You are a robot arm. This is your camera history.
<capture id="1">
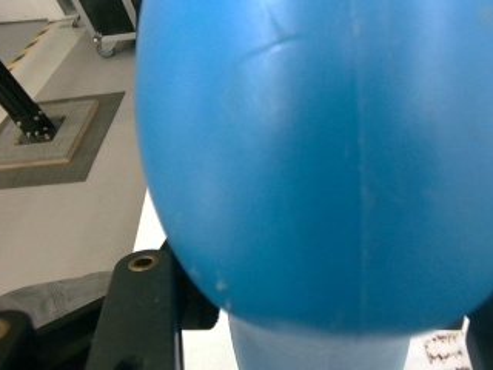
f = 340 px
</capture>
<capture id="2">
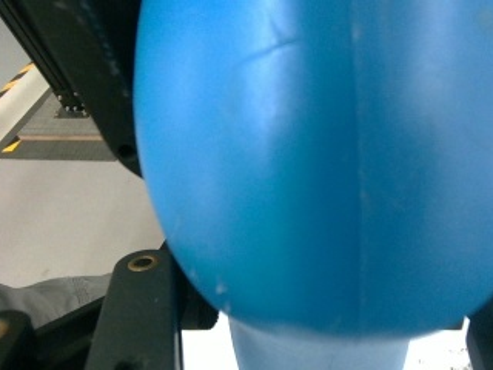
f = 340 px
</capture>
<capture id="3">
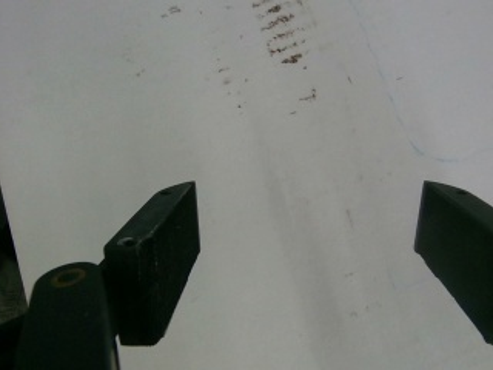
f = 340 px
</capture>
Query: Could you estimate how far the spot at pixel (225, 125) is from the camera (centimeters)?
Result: 25.6 cm
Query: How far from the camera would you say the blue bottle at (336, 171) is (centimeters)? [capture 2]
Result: 4.3 cm
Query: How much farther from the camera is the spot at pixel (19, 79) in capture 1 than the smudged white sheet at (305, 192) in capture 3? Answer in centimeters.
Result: 192.3 cm
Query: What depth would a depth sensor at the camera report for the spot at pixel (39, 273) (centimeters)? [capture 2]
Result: 119.2 cm
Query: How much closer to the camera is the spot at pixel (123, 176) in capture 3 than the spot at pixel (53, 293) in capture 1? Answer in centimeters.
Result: 17.2 cm
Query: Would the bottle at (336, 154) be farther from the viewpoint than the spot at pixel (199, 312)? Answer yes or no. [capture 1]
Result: no
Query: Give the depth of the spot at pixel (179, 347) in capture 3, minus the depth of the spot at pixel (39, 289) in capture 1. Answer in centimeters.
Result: -20.5 cm
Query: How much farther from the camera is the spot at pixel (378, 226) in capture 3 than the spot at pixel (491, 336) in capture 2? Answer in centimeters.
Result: 17.5 cm
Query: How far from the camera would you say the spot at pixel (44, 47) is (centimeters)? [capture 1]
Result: 244.4 cm
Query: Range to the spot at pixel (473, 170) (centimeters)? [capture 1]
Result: 4.4 cm
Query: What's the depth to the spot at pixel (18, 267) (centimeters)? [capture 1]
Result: 123.7 cm
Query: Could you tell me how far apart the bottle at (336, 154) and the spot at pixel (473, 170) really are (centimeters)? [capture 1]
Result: 2.0 cm
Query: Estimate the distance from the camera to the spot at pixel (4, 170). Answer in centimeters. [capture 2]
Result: 157.9 cm
